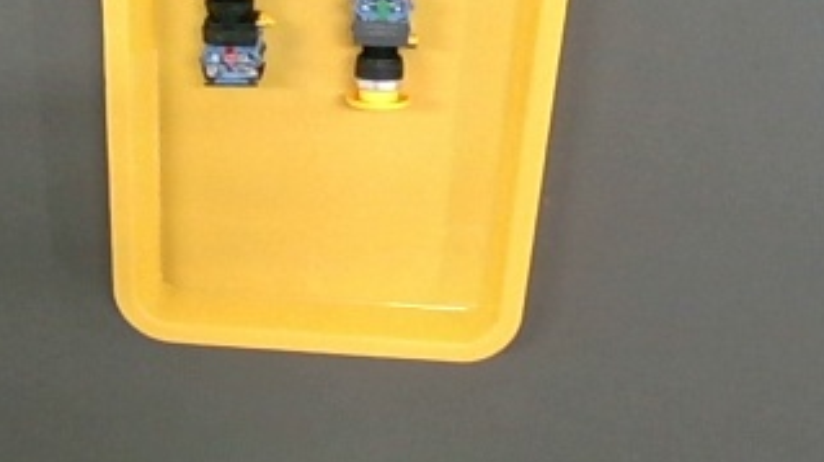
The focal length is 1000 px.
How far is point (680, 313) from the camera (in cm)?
68.3
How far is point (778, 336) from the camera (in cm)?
68.9
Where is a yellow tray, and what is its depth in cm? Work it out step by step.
Location: (298, 220)
Opposite edges: (107, 67), (550, 100)
Span in the image = √((550 − 107)² + (100 − 67)²) = 444 px
Actual span ≈ 26.6 cm
Distance = focal length × actual span ÷ span in the image = 1000 × 26.6 ÷ 444 = 59.9 cm
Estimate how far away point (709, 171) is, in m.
0.643
